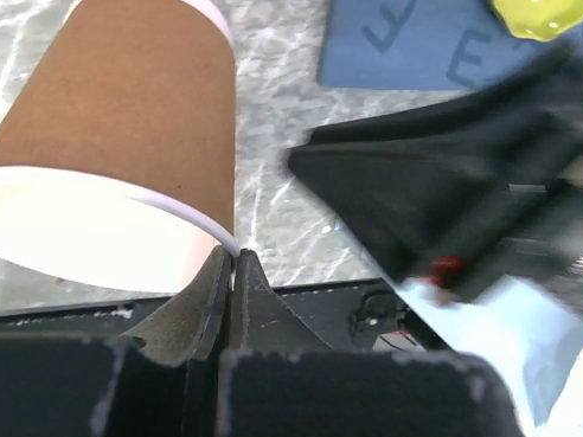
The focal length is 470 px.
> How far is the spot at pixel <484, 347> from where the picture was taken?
The depth is 36.7 cm.
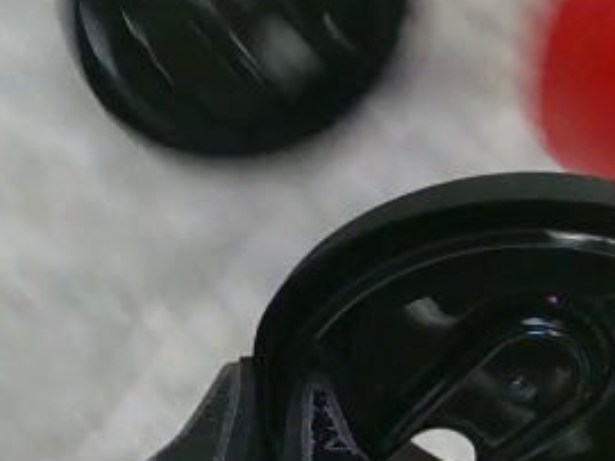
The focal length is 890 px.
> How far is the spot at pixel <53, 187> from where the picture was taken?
The depth is 25.6 cm.
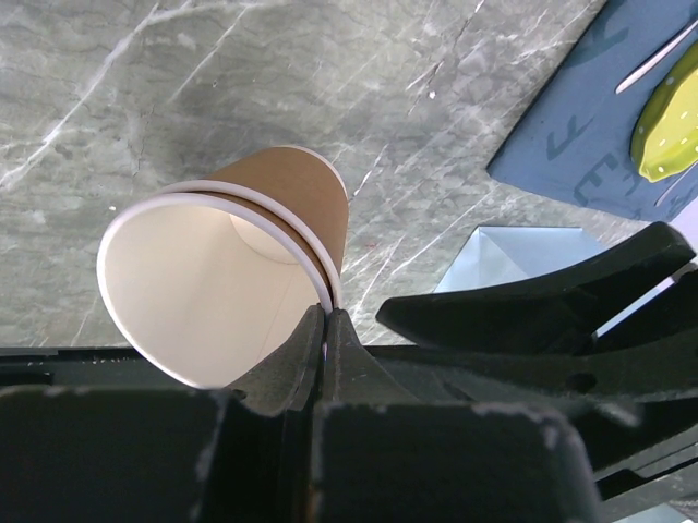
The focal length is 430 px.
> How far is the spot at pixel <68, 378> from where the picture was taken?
The depth is 30.5 cm.
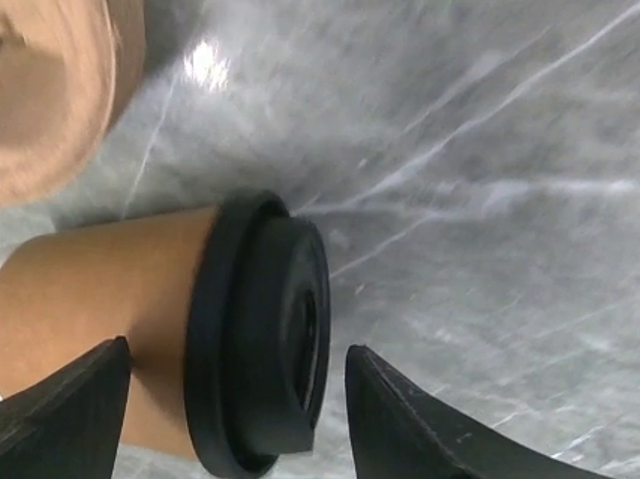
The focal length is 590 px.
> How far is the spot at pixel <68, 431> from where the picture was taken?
The depth is 9.7 cm.
